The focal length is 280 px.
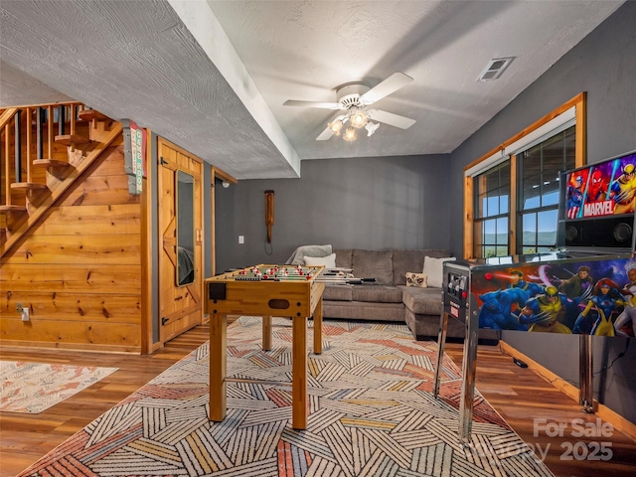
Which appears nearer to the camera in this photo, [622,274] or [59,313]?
[622,274]

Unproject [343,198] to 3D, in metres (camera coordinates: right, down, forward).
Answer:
(0.43, -0.68, 4.72)

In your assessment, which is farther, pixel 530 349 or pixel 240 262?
pixel 240 262

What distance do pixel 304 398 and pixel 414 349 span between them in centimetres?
161

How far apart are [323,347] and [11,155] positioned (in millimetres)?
4044

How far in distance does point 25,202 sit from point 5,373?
70.4 inches

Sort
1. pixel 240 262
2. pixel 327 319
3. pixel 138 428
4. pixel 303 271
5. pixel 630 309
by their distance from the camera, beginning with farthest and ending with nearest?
pixel 240 262
pixel 327 319
pixel 303 271
pixel 138 428
pixel 630 309

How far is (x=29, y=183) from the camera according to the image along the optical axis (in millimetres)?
2723

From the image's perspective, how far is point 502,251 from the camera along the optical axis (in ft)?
10.5

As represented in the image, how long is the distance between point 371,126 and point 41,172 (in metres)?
3.61

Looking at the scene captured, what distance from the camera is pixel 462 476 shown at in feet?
4.20

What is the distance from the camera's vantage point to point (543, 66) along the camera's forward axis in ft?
7.22

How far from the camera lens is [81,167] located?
2787 millimetres

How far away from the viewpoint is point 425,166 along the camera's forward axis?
14.8ft

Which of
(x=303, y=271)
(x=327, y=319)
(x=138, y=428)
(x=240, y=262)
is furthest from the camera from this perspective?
(x=240, y=262)

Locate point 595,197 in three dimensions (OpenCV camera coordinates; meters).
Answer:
(1.55, -0.23, 1.55)

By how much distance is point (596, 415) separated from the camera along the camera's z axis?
173cm

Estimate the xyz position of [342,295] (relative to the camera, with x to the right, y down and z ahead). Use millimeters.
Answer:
(324, 759, 3691)

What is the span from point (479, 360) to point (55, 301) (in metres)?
4.28

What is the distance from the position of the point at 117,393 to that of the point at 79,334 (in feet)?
4.42

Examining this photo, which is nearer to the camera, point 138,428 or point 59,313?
point 138,428

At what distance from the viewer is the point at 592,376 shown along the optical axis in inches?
69.9

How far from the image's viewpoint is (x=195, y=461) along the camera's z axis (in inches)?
53.8
